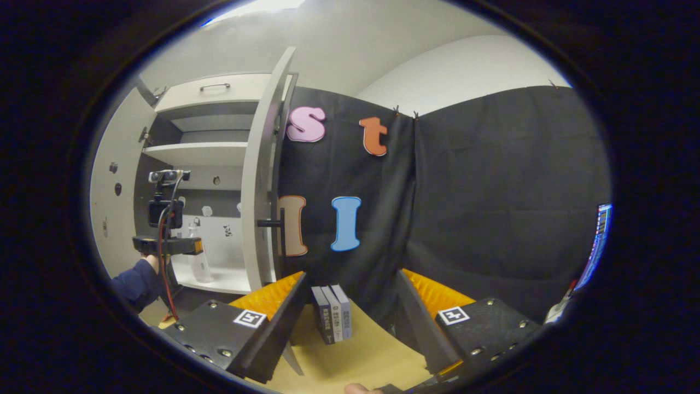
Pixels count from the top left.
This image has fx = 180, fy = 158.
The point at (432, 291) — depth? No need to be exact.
101 mm
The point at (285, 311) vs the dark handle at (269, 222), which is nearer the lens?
the point at (285, 311)
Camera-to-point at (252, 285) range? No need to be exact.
169 mm
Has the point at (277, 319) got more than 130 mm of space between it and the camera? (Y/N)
N
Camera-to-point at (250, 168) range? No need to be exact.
175 mm
